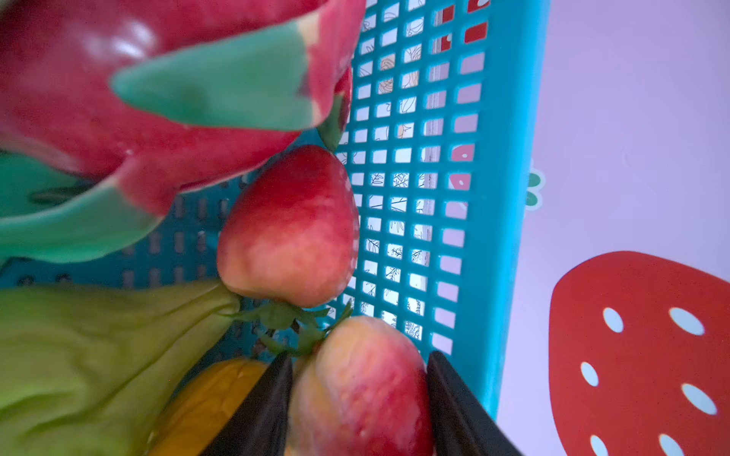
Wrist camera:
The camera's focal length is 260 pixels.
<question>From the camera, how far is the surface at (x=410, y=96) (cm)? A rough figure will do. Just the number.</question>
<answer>11</answer>
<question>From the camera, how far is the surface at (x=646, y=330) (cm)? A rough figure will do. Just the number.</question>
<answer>16</answer>
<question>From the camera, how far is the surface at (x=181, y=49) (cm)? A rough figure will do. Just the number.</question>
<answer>4</answer>
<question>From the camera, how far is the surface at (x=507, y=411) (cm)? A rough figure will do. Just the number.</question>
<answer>24</answer>
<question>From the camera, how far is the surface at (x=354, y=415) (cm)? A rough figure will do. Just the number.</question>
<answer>7</answer>
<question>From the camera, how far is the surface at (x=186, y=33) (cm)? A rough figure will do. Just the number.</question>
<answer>4</answer>
